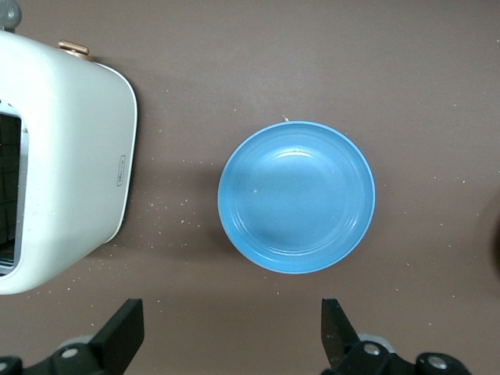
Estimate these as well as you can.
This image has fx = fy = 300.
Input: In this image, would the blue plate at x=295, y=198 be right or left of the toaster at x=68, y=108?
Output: right
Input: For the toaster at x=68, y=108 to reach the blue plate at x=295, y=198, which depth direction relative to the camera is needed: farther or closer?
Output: farther
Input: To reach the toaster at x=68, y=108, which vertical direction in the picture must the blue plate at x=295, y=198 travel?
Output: up
